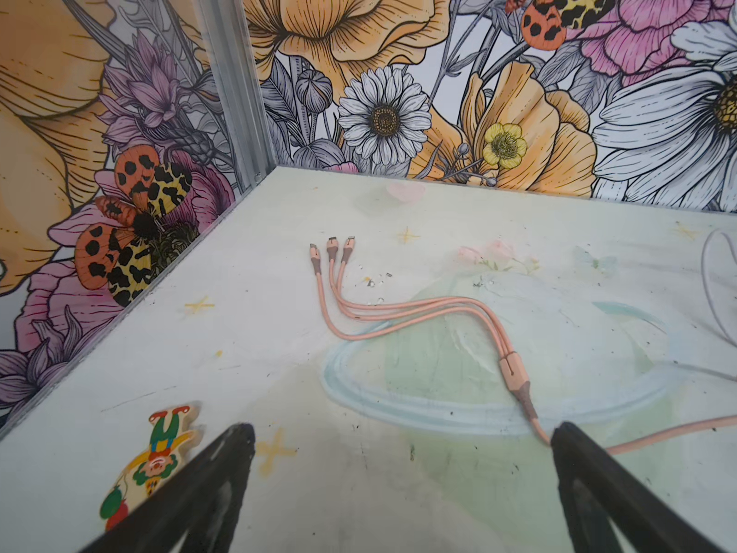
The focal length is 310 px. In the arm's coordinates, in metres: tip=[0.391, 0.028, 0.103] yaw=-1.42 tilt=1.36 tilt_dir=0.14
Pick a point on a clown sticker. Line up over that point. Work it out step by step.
Clown sticker: pixel (156, 458)
Where the gripper would land: (393, 536)
Offset right in the image ≈ -0.125 m
Offset up in the image ≈ 0.028 m
Image right, in the arm's axes = (cos(yaw), sin(yaw)) = (cos(-1.42), sin(-1.42)) = (0.150, -0.989)
Image up, in the arm's axes = (-sin(yaw), cos(yaw)) = (0.989, 0.150)
Move = offset right * image right + offset up * image up = -0.125 * (0.150, -0.989) + 0.028 * (0.989, 0.150) = (0.009, 0.128) m
Target = tip + move = (0.391, 0.028) + (0.009, 0.128) = (0.400, 0.156) m
Distance to move = sqrt(0.009^2 + 0.128^2) = 0.128 m
Lined up already (within 0.02 m)? 0.128 >= 0.02, so no
